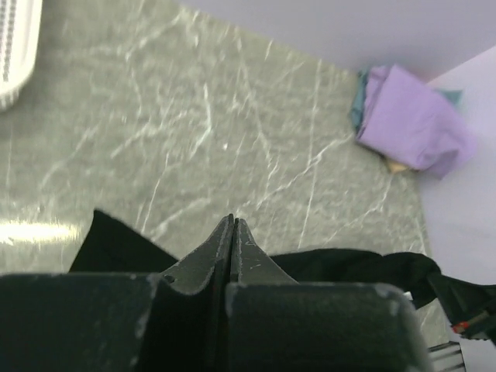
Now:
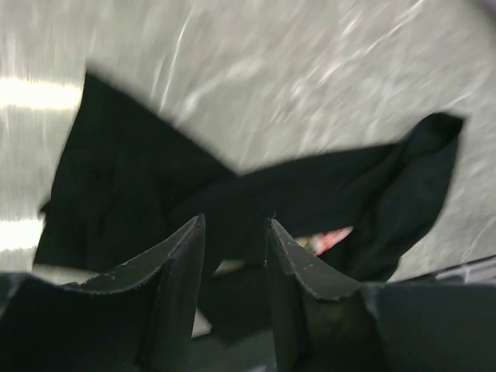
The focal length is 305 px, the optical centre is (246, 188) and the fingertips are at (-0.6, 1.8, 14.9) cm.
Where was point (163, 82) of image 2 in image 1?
[144, 215]
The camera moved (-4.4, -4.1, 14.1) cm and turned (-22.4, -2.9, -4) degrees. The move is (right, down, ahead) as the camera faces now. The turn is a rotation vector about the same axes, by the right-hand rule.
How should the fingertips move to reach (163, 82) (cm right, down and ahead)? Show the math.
Match in image 1: (144, 215)
Lens distortion: small
With the camera's turn undone = (144, 215) rotated by (22.4, 2.9, 4) degrees = (159, 86)
Disparity in x = 159 - 163 = -4 px, too small to triangulate
Depth: about 29.9 cm
Right of the camera = (x - centre x) * depth / focal length = (163 - 246) * 29.9 / 305 = -8.1 cm
Down from the camera = (y - centre y) * depth / focal length = (82 - 188) * 29.9 / 305 = -10.4 cm
Offset = (right, down, depth) - fingertips = (-8.1, -10.4, 29.9) - (-0.6, 1.8, 14.9) = (-7.5, -12.2, 15.0) cm
Between the fingers? no
